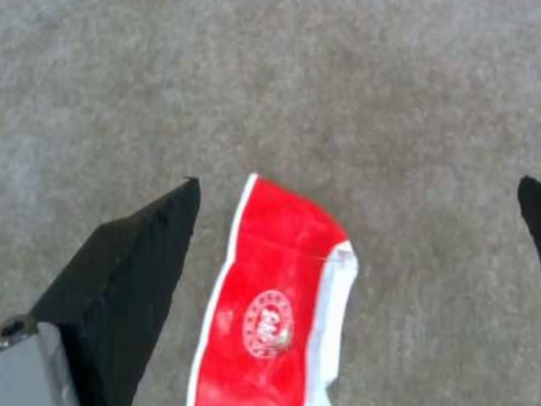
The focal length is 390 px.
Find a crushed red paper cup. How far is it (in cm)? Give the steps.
Pixel: (265, 362)
Opposite edges: (206, 310), (340, 335)
Size in the image = √((340 - 206)² + (335 - 310)²) = 136 px
Physical size ≈ 10.1 cm
Distance from the camera = focal length × physical size / size in the image = 390 × 10.1 / 136 = 29.0 cm
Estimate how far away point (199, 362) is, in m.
0.280
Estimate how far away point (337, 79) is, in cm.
37.8
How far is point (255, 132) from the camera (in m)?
0.355
